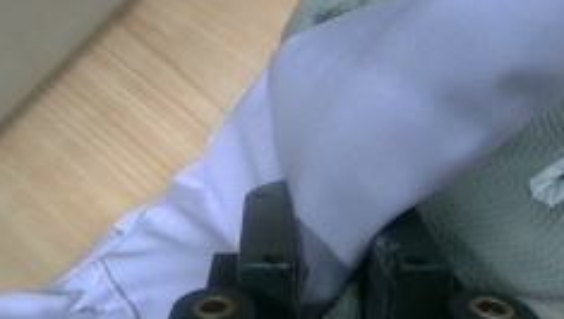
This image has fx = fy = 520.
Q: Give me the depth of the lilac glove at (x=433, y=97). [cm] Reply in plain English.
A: It's about 7.3cm away.
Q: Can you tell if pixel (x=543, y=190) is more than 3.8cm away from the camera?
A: yes
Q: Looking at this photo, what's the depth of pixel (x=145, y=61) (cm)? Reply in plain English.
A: It's 18.2cm away.
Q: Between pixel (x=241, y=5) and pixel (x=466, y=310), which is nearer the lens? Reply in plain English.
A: Pixel (x=466, y=310) is nearer.
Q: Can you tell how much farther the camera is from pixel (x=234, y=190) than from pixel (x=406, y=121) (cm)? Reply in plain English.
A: Roughly 4.0cm.
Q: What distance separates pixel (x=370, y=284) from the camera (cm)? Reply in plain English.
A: Pixel (x=370, y=284) sits about 8.5cm away.
